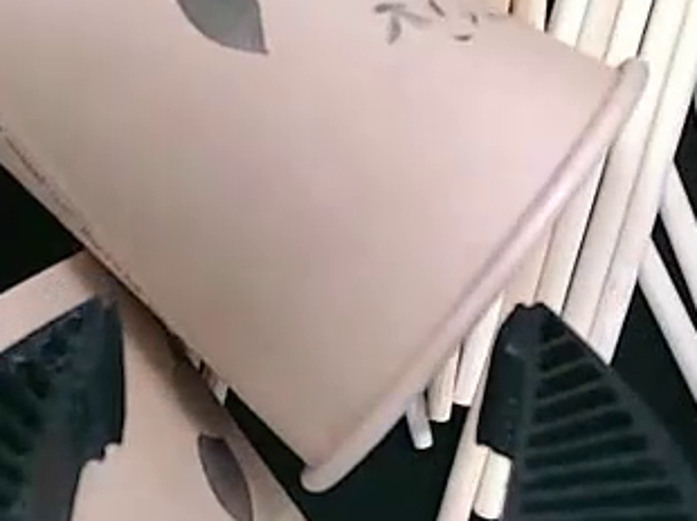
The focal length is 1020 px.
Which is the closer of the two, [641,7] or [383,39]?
[383,39]

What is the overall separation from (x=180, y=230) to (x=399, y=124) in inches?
1.18

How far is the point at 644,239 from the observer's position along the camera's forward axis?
19.9cm

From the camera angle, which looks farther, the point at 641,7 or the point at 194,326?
the point at 641,7

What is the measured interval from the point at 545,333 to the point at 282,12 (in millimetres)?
50

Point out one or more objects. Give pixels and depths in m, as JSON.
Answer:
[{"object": "paper cup", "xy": [248, 124], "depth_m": 0.122}]

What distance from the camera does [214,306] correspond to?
129mm

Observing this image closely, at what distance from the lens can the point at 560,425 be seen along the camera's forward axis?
11.1 cm

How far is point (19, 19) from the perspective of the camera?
128mm

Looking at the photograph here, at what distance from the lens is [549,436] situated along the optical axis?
11.0cm

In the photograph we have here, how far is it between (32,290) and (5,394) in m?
0.035

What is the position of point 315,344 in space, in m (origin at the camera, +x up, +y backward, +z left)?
(-0.010, -0.124, 0.004)

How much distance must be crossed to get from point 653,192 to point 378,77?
9.2 centimetres

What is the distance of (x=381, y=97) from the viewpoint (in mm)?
122

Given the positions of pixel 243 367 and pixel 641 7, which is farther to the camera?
pixel 641 7

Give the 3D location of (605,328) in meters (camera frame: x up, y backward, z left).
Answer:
(-0.012, -0.201, -0.047)

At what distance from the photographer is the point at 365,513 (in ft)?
0.671

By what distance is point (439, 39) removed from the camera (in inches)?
4.94
